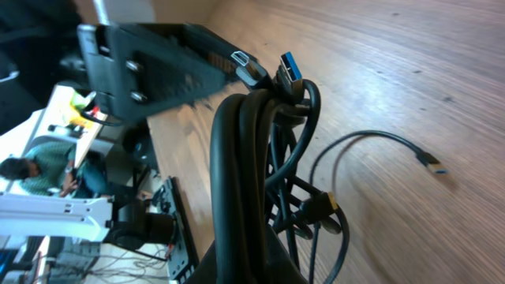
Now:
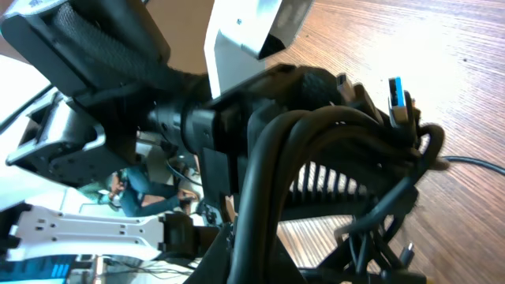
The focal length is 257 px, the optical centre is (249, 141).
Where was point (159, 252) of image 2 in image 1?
[107, 231]
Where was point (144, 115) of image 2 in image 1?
moved
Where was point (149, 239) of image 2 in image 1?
[96, 217]
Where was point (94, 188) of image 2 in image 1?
[42, 186]
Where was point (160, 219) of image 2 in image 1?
[109, 200]
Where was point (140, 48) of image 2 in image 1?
moved
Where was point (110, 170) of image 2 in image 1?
moved
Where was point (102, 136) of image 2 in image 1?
moved
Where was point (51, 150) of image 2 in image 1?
moved
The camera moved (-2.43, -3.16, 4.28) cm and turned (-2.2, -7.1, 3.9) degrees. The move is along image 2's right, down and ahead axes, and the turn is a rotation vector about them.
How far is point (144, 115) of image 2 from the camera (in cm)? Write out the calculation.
In image 1: it moved, so can't triangulate
Estimated depth ≈ 18.1 cm
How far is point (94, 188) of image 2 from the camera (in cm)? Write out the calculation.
In image 1: (42, 186)
Lens distortion: small
With the camera's turn undone = (42, 186) rotated by (2.2, 7.1, -3.9) degrees = (94, 184)
Shift in y = 184 − 188 = -4 px, too small to triangulate
Estimated depth ≈ 244.1 cm
